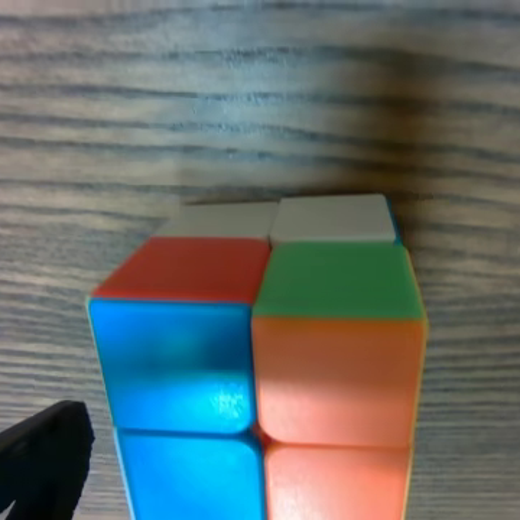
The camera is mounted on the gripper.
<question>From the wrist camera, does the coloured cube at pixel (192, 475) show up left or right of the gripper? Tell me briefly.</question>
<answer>For the coloured cube at pixel (192, 475), it's left.</answer>
